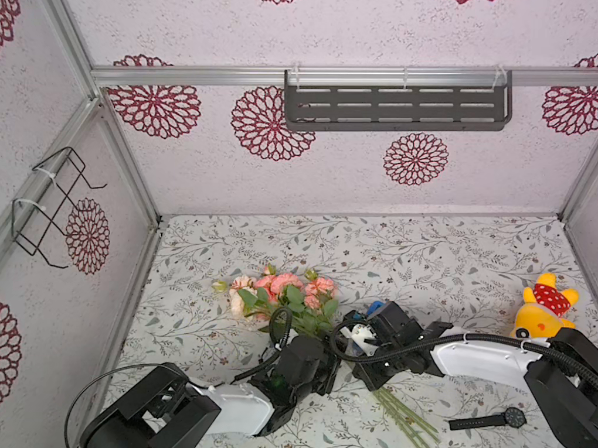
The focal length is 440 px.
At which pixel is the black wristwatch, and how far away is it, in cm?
(513, 417), 87.2 cm
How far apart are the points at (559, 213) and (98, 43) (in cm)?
123.5
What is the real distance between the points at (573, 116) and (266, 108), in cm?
73.5
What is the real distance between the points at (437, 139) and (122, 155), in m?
0.787
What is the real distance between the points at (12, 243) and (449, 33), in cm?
89.3
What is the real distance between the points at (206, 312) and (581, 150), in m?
1.030
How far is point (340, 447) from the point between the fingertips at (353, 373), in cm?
14.3
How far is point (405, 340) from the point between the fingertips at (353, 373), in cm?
22.0
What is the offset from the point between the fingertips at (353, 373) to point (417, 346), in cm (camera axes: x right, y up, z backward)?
9.5, 10.4, 22.8
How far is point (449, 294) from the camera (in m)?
1.073
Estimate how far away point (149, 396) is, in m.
0.486
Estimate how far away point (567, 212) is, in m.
1.257
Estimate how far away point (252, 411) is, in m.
0.614
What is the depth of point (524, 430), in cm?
86.3
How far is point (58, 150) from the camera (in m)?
0.835
